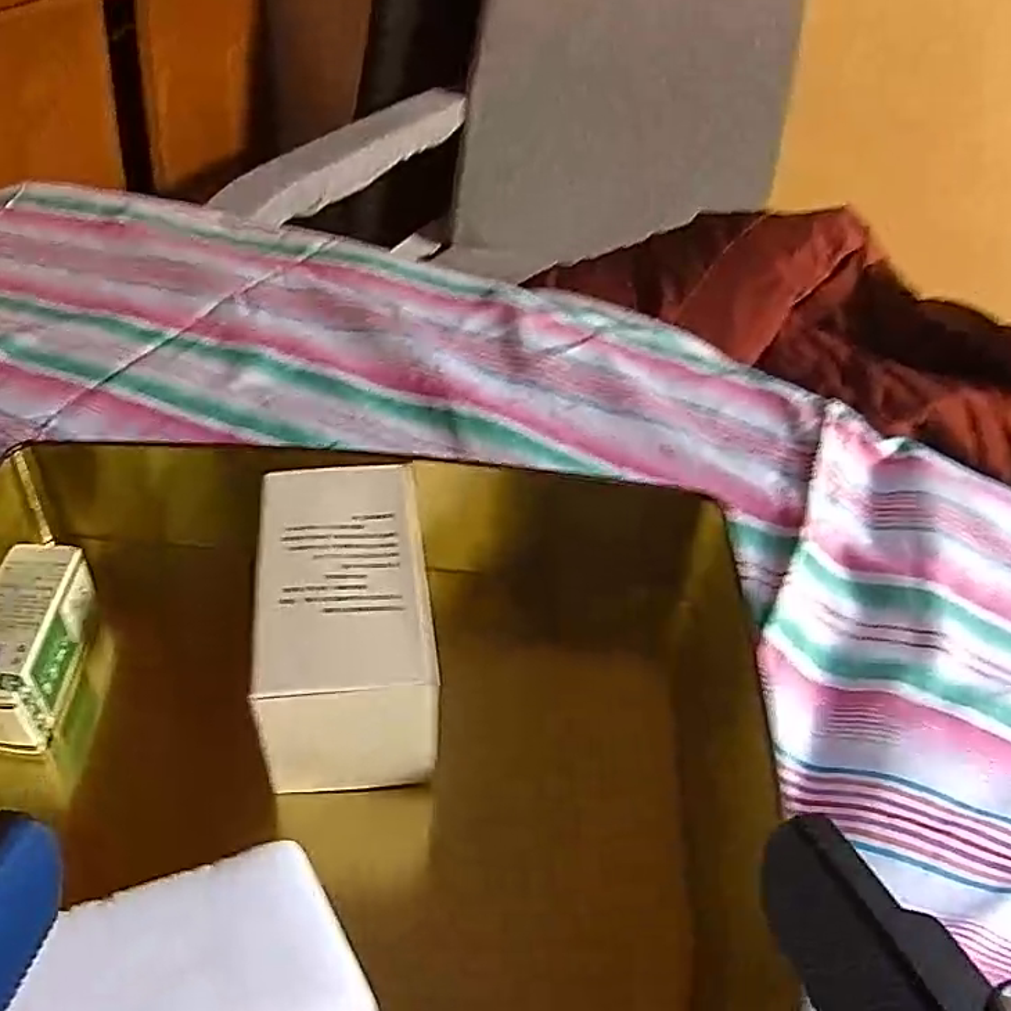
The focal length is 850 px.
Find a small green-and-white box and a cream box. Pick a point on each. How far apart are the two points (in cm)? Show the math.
Small green-and-white box: pixel (20, 647), depth ≈ 26.3 cm
Cream box: pixel (345, 640), depth ≈ 24.0 cm
Gap in the image plane ≈ 11.2 cm
Depth gap = 26.3 - 24.0 = 2.3 cm
Distance = √(gap in the image plane² + depth gap²) = √(11.2² + 2.3²) = 11.4 cm
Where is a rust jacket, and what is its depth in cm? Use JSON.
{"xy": [1010, 405], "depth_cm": 44.6}
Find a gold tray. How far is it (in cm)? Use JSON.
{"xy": [747, 709], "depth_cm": 23.0}
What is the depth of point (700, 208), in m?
0.858
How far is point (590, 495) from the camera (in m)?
0.293
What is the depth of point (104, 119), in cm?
103.1
